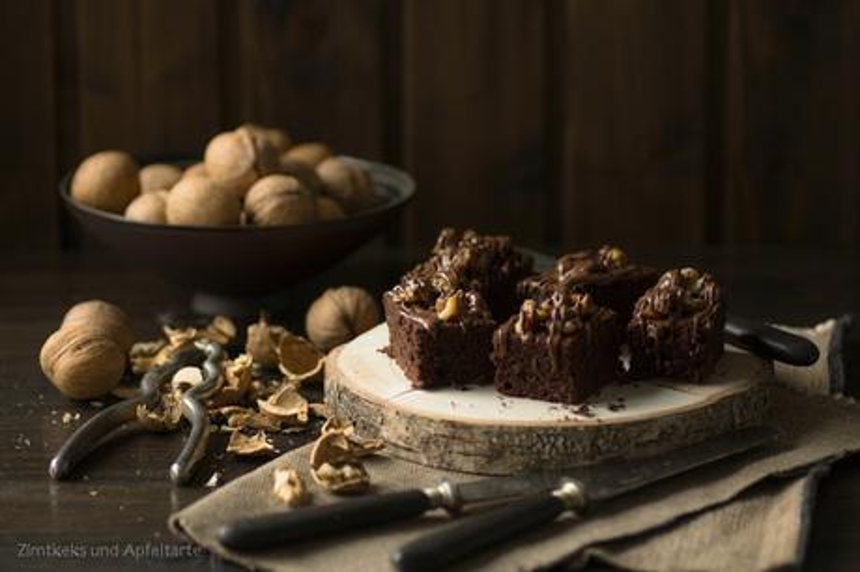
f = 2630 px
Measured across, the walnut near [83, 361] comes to 0.04 m.
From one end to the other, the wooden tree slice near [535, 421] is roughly 0.19 m.
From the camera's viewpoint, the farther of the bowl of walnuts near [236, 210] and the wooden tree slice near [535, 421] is the bowl of walnuts.
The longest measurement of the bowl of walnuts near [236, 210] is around 0.18 m.
